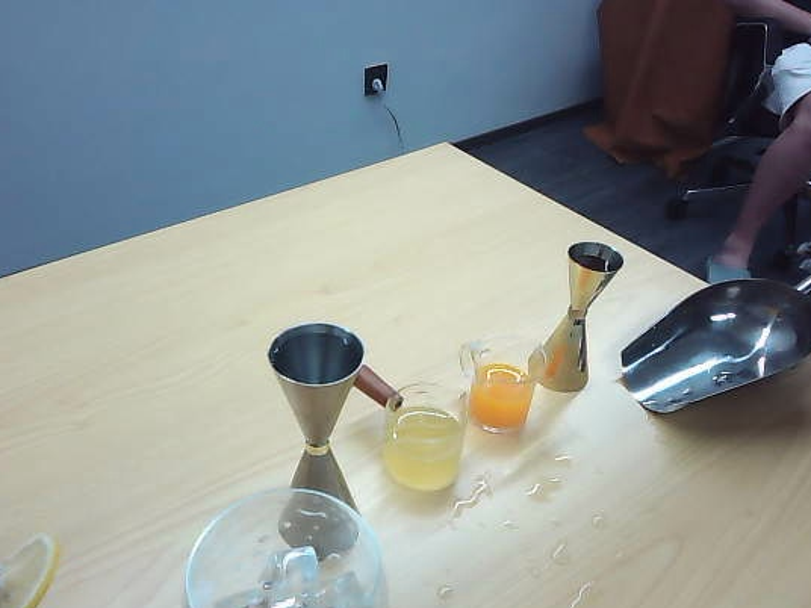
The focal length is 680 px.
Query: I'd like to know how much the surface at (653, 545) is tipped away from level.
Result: Around 0°.
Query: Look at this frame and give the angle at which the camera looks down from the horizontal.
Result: Around 37°.
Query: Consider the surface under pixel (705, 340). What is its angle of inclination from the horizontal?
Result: Around 26°.
